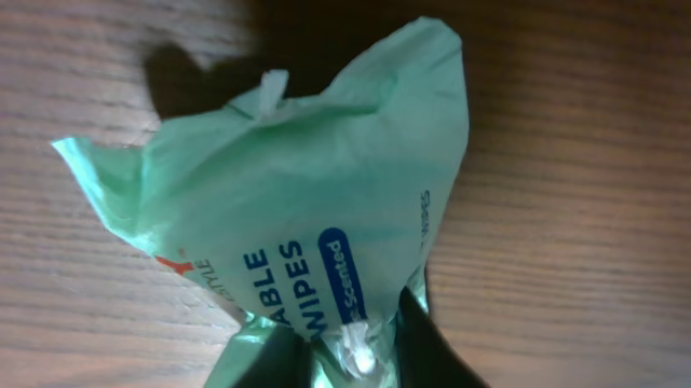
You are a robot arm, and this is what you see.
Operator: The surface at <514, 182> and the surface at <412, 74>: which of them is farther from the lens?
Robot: the surface at <514, 182>
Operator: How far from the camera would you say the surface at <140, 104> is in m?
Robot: approx. 0.077 m
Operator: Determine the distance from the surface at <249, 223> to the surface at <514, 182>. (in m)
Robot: approx. 0.070 m
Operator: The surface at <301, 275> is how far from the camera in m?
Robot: approx. 0.074 m
